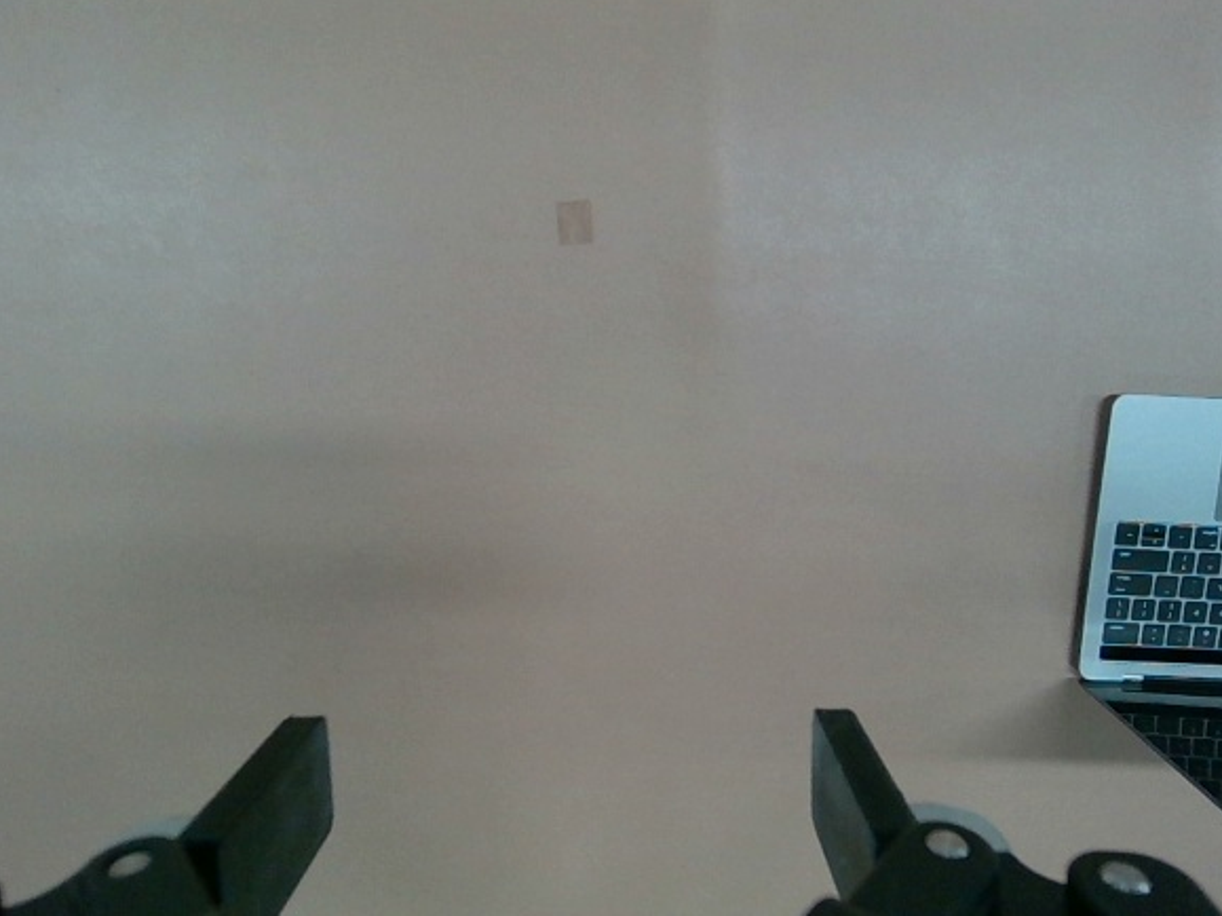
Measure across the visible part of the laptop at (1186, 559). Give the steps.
Real size ≈ 24.8 cm
Endpoints: (1186, 397), (1186, 775)
Size in the image = 775 − 397 = 378 px
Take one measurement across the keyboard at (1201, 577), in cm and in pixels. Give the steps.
Real size ≈ 10.0 cm
Endpoints: (1197, 661), (1204, 526)
Size in the image = √((1204 − 1197)² + (661 − 526)²) = 135 px
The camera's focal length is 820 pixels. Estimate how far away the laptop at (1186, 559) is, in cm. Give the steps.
Distance from the camera = focal length × real size ÷ size in the image = 820 × 24.8 ÷ 378 = 53.8 cm
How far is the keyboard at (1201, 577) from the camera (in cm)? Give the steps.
Distance from the camera = focal length × real size ÷ size in the image = 820 × 10.0 ÷ 135 = 60.7 cm
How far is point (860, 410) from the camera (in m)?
0.570
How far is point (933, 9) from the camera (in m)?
0.533
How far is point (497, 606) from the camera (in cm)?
58.8
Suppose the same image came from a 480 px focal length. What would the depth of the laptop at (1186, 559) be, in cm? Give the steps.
Distance from the camera = focal length × real size ÷ size in the image = 480 × 24.8 ÷ 378 = 31.5 cm
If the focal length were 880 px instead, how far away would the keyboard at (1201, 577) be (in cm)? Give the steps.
Distance from the camera = focal length × real size ÷ size in the image = 880 × 10.0 ÷ 135 = 65.2 cm
